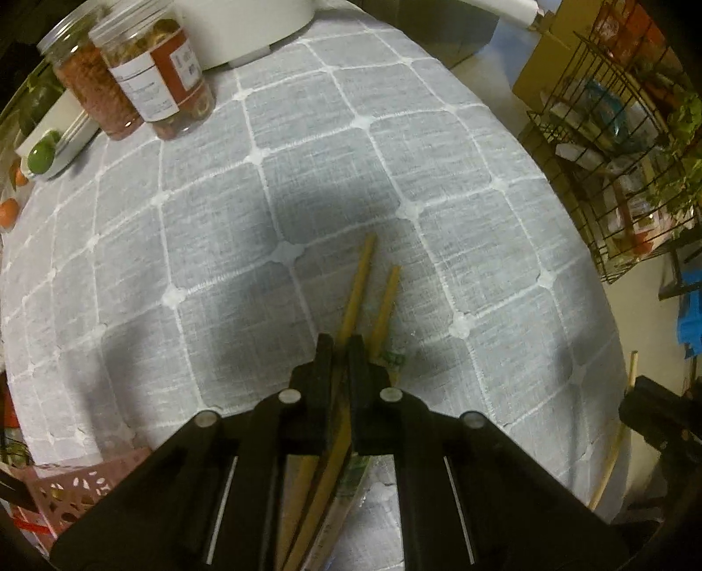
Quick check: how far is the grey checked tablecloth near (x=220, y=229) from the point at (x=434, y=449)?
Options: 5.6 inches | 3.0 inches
5.6 inches
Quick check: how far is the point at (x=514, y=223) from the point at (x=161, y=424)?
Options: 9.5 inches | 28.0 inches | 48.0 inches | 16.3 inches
9.5 inches
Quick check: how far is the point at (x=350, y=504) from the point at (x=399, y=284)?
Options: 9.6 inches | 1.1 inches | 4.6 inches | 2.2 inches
4.6 inches
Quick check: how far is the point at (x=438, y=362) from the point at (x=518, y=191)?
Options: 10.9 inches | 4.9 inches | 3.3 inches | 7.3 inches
4.9 inches
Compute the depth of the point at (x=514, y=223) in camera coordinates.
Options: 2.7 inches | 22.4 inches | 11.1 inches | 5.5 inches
5.5 inches
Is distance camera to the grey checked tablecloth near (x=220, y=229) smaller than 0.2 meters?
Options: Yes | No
Yes
